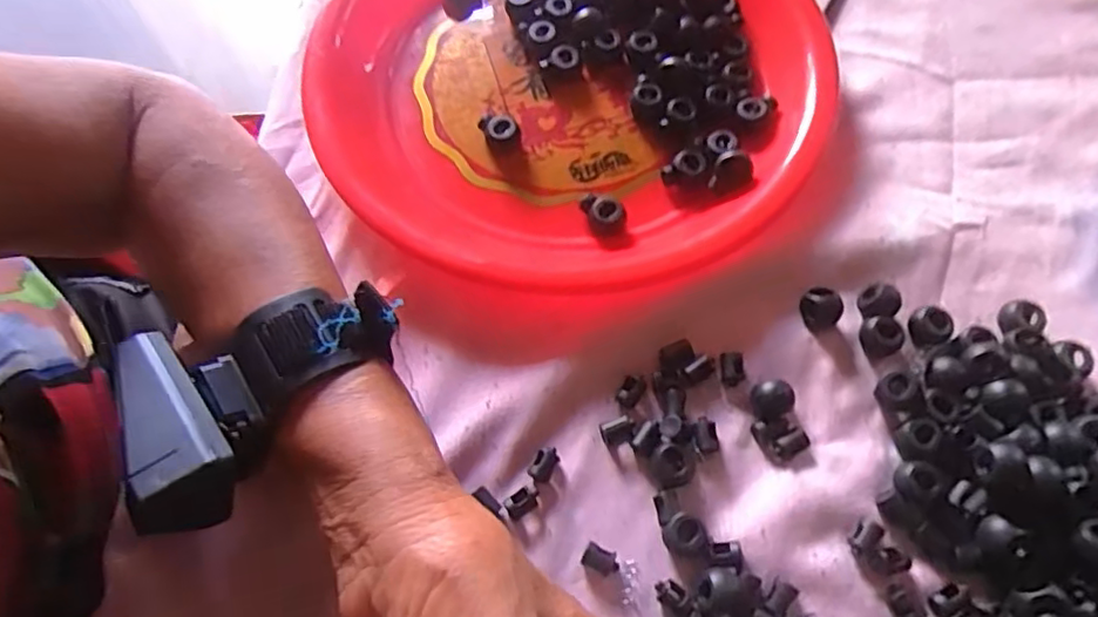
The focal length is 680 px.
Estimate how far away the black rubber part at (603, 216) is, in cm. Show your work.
Edge pixels: (580, 209), (625, 209)
True span ≈ 2.1 cm
Span in pixels = 625 - 580 = 45 px
Depth = focal length × true span / span in pixels = 680 × 2.1 / 45 = 31.7 cm
